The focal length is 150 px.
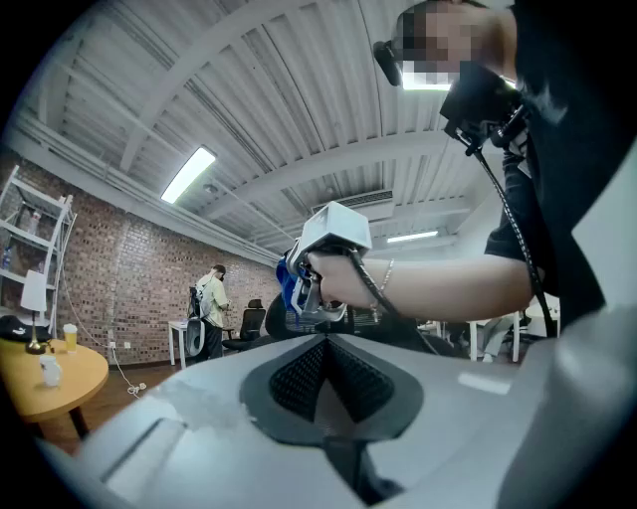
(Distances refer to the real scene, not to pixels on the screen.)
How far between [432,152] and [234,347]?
375.4cm

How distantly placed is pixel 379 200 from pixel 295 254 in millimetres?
2458

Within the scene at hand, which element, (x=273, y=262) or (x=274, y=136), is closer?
(x=274, y=136)

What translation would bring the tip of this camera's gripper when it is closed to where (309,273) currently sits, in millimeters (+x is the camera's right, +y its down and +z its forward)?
(-33, -31, 126)

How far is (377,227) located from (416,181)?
5.535 ft

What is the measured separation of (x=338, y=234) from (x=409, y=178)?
2.836 m

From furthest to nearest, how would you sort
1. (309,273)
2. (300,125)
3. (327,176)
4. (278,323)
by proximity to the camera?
(327,176) → (300,125) → (278,323) → (309,273)

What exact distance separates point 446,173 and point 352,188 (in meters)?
1.707

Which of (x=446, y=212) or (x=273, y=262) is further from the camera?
(x=273, y=262)

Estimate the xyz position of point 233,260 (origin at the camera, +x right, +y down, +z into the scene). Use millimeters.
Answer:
(-2300, 22, 3468)

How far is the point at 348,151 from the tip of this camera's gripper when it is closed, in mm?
2105

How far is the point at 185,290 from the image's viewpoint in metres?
2.203

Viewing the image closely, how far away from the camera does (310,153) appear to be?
1.789 meters

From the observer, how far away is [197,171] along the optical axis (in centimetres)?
113.4

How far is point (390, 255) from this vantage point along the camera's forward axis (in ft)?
14.534

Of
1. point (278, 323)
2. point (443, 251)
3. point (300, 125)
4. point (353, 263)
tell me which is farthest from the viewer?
point (443, 251)

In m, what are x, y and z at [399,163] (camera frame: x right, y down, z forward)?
(1.143, -1.479, 1.932)

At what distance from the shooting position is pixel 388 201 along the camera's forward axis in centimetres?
230.6

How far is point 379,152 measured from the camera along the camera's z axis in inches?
59.41

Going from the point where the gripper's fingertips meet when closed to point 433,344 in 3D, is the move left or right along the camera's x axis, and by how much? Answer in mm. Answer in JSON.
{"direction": "right", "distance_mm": 234}

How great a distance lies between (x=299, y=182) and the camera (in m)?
1.940

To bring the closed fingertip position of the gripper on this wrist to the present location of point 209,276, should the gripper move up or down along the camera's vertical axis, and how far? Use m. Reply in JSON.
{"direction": "down", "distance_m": 0.162}

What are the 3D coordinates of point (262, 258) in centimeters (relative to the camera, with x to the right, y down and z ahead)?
(-191.1, -3.4, 442.6)

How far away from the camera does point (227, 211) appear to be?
7.761ft

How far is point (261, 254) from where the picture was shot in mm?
4201

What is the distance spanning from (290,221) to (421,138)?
2.926m

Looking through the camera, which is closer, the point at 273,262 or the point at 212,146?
the point at 212,146
